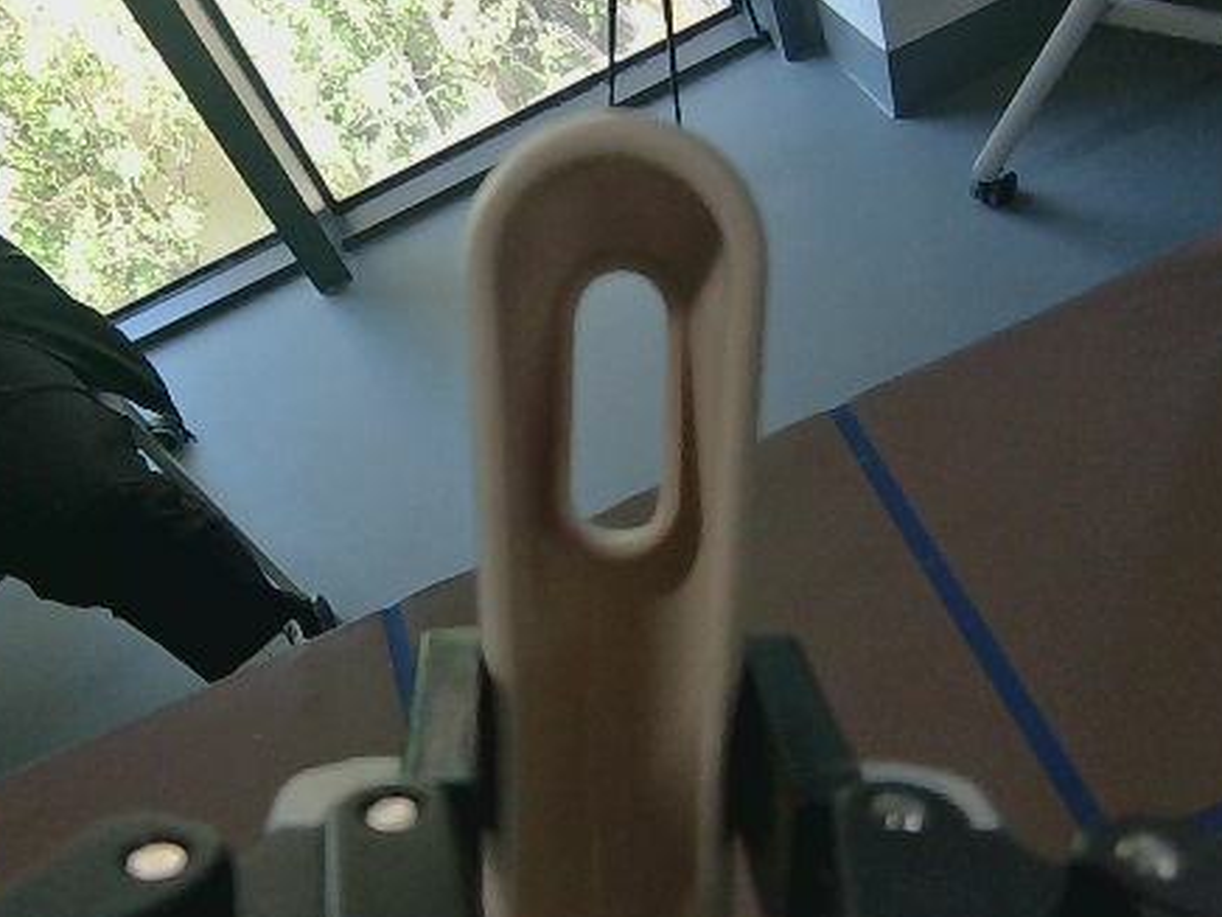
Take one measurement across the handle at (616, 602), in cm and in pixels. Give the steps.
Real size: about 2.8 cm
Opposite edges: (480, 602), (735, 602)
Size in the image = 735 - 480 = 255 px
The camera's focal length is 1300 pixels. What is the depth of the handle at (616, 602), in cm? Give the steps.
Depth = focal length * real size / size in the image = 1300 * 2.8 / 255 = 14.3 cm
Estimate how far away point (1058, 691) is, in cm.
50.9
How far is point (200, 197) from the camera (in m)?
2.29
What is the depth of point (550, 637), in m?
0.15
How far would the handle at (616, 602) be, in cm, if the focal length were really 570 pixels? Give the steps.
Depth = focal length * real size / size in the image = 570 * 2.8 / 255 = 6.3 cm
